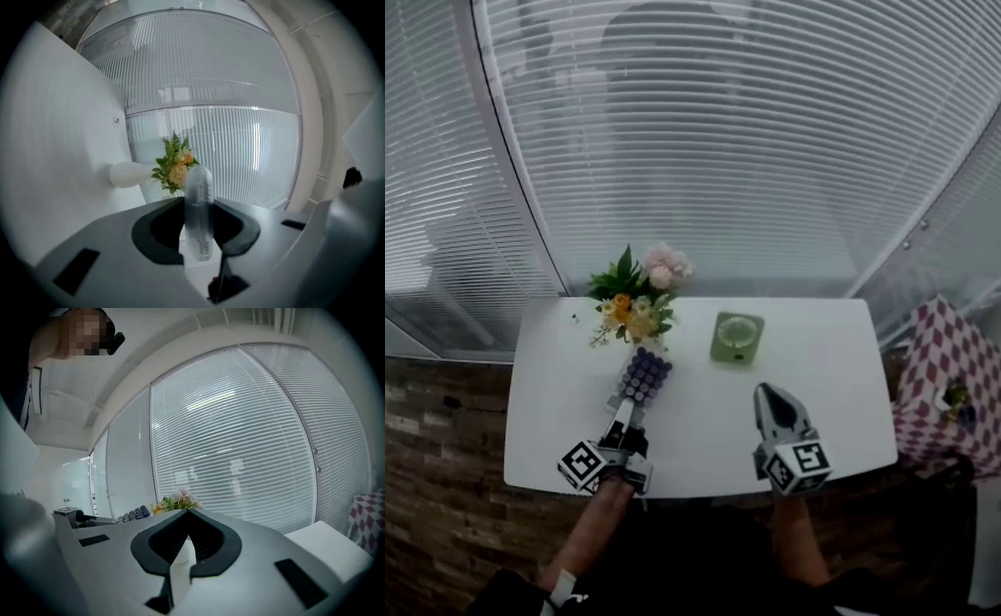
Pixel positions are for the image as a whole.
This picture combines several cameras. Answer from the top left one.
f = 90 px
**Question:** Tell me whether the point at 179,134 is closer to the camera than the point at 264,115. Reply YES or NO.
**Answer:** YES.

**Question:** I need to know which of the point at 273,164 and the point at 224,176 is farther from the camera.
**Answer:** The point at 273,164.

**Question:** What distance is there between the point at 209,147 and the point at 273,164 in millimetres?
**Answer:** ~696 mm.

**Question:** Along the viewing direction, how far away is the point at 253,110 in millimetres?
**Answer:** ~528 mm.

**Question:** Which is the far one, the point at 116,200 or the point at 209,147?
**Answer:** The point at 209,147.

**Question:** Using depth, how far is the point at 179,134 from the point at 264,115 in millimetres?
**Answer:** ~647 mm.

